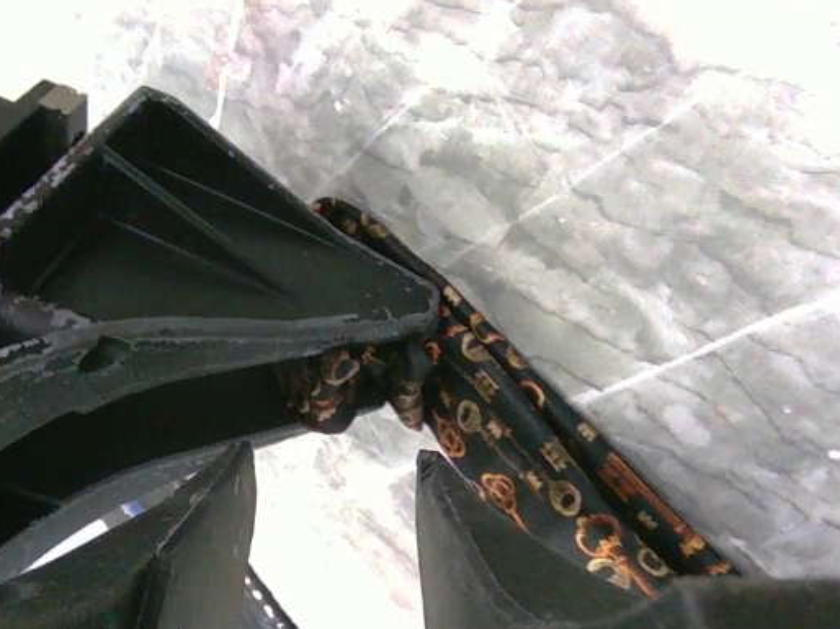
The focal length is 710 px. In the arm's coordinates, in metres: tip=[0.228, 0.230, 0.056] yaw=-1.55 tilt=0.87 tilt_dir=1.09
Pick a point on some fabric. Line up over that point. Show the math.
Fabric: pixel (460, 384)
Spot straight below the gripper: (448, 399)
Gap right in the picture ≈ 0.003 m
Gap up in the picture ≈ 0.005 m
Picture right, in the arm's axes = (cos(yaw), sin(yaw)) = (cos(-1.55), sin(-1.55)) = (0.021, -1.000)
Picture up, in the arm's axes = (-sin(yaw), cos(yaw)) = (1.000, 0.021)
Move = gap right × picture right + gap up × picture up = 0.003 × (0.021, -1.000) + 0.005 × (1.000, 0.021) = (0.005, -0.003) m
Target = tip + move = (0.228, 0.230) + (0.005, -0.003) = (0.233, 0.227) m
Length of the move = √(0.005² + (-0.003)²) = 0.006 m
Already lined up (within 0.02 m)? 0.006 < 0.02, so yes
